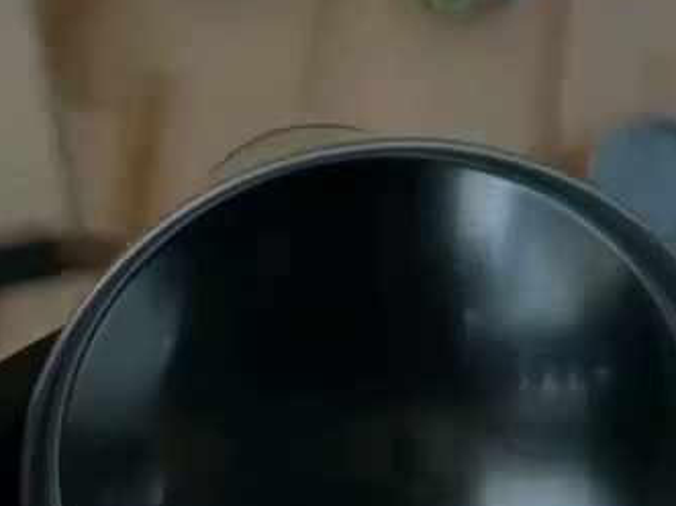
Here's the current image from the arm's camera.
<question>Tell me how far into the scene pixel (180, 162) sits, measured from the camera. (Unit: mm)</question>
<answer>338mm.</answer>
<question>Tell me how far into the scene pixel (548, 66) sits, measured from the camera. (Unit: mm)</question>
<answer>363mm.</answer>
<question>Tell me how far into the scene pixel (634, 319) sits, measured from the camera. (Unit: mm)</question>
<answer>69mm.</answer>
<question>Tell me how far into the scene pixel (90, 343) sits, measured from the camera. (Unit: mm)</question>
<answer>63mm.</answer>
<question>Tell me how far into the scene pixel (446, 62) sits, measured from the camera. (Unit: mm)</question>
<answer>356mm.</answer>
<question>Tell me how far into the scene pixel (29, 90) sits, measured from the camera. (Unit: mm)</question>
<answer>186mm.</answer>
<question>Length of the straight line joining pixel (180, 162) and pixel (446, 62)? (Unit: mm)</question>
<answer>151mm.</answer>
